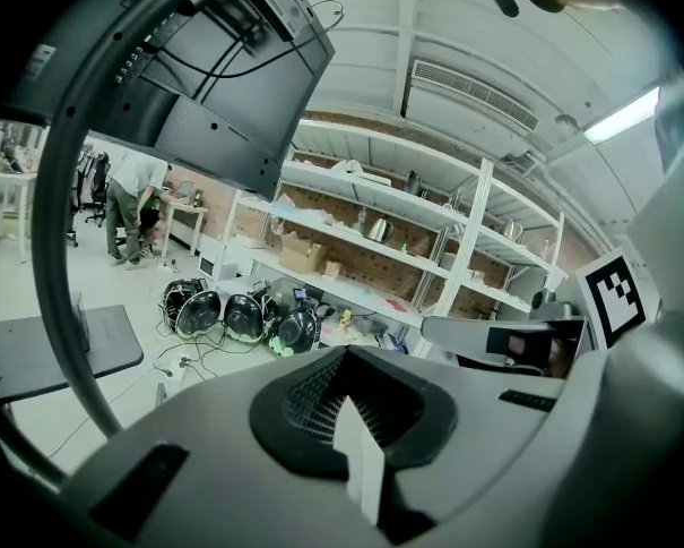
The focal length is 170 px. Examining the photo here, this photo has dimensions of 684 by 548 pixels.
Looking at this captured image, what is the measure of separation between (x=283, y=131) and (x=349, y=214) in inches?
62.02

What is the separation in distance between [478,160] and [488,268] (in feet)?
4.46

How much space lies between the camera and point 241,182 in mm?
317

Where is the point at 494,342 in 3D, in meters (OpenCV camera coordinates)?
(0.105, 0.049, 0.092)

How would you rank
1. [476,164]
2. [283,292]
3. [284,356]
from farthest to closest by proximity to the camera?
1. [476,164]
2. [283,292]
3. [284,356]

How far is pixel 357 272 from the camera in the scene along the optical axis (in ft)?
6.46

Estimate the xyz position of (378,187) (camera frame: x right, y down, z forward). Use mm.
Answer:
(267, -637, 1161)

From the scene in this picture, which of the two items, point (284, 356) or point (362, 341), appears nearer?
point (284, 356)

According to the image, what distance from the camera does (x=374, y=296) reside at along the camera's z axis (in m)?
1.49

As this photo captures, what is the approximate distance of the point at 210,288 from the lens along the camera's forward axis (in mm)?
1673

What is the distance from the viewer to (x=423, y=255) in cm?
181.9

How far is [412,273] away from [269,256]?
1.52 m

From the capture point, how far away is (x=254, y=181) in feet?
1.15

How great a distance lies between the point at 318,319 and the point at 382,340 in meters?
0.73

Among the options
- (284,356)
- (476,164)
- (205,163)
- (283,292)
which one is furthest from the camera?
(476,164)

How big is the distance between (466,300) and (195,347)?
2.64 meters

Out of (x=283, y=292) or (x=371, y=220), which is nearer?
(x=283, y=292)

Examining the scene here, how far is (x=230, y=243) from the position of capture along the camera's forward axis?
1466mm

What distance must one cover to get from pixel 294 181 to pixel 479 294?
8.600 feet

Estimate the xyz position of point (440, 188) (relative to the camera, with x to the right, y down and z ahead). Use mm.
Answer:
(1085, -932, 1607)

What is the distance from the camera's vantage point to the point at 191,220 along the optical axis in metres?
2.31

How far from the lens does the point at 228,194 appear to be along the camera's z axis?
7.027 feet

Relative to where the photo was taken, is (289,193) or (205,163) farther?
(289,193)
